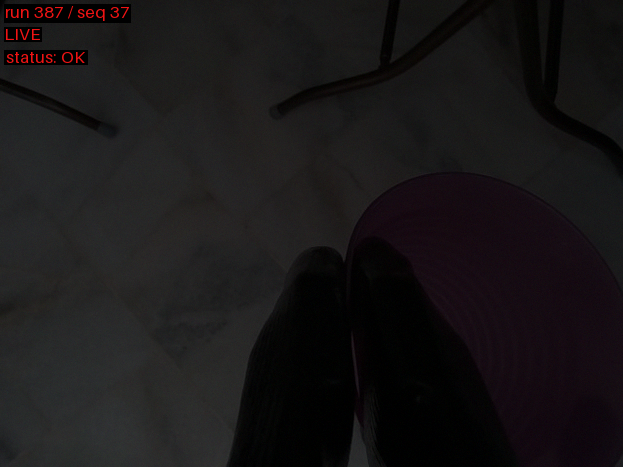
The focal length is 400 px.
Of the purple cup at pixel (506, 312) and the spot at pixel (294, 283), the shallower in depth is the spot at pixel (294, 283).
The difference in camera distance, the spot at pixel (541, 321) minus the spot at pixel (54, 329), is -0.593 m.
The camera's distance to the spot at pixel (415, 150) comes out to 0.717 m.
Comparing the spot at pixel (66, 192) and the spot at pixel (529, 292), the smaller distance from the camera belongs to the spot at pixel (529, 292).
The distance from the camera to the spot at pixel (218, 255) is 0.709 m.
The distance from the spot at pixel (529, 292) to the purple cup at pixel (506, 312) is 0.010 m.
